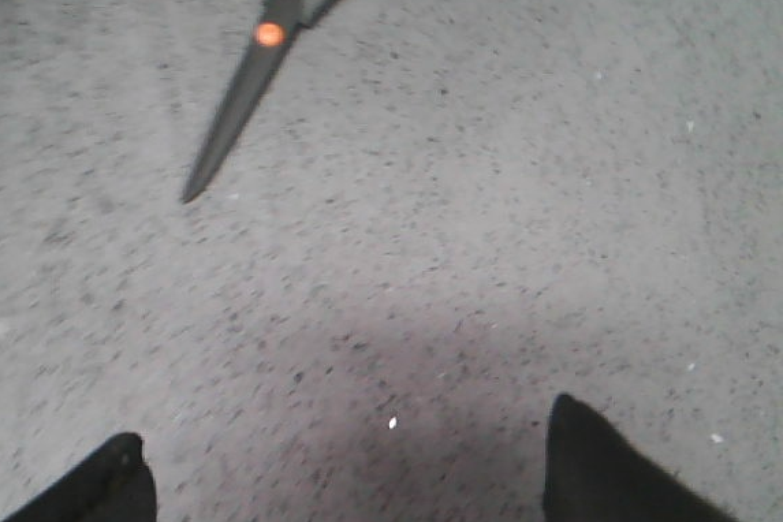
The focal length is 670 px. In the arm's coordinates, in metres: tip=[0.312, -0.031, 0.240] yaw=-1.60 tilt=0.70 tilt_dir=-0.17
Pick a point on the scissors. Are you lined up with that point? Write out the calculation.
Scissors: pixel (295, 4)
Spot straight below the gripper: (314, 505)
Offset right in the picture ~ -0.008 m
Offset up in the picture ~ 0.212 m
Picture right, in the arm's axes = (cos(yaw), sin(yaw)) = (cos(-1.60), sin(-1.60)) = (-0.029, -1.000)
Picture up, in the arm's axes = (-sin(yaw), cos(yaw)) = (1.000, -0.029)
Move = offset right * picture right + offset up * picture up = -0.008 * (-0.029, -1.000) + 0.212 * (1.000, -0.029) = (0.212, 0.002) m
New position = tip + move = (0.312, -0.031) + (0.212, 0.002) = (0.524, -0.029) m
Distance to move = sqrt(0.212**2 + 0.002**2) = 0.212 m
Lined up (within 0.02 m)? 0.212 >= 0.02, so no
